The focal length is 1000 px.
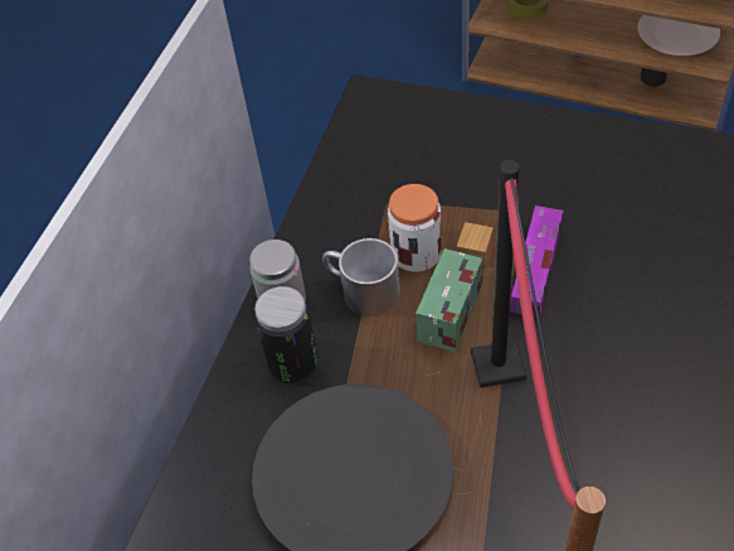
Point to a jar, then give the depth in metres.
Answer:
[276, 267], 1.404 metres

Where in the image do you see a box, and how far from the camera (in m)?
(539, 254), 1.475 m

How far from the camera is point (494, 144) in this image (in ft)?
5.500

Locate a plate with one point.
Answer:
[353,475]

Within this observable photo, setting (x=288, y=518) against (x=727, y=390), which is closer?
(x=288, y=518)

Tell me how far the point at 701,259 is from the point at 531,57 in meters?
1.347

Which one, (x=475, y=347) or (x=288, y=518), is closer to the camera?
(x=288, y=518)

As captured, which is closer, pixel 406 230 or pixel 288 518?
pixel 288 518

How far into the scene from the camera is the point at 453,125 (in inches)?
67.38

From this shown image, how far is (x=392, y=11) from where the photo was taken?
2896 mm

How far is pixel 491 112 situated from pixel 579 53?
866 mm

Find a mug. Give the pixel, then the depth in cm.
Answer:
[367, 267], 151.3 cm

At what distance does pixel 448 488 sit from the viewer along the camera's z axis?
1270mm

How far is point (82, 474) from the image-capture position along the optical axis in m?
1.632

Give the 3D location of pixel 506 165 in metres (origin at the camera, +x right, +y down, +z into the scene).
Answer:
(0.153, -0.120, 1.092)

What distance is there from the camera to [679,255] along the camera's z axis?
1503mm

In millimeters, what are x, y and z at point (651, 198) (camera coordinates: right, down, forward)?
(451, -122, 1577)

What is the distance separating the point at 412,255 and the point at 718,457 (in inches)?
20.03

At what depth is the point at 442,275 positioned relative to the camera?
1422 millimetres

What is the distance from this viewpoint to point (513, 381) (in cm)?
138.2

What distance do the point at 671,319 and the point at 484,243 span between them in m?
0.292
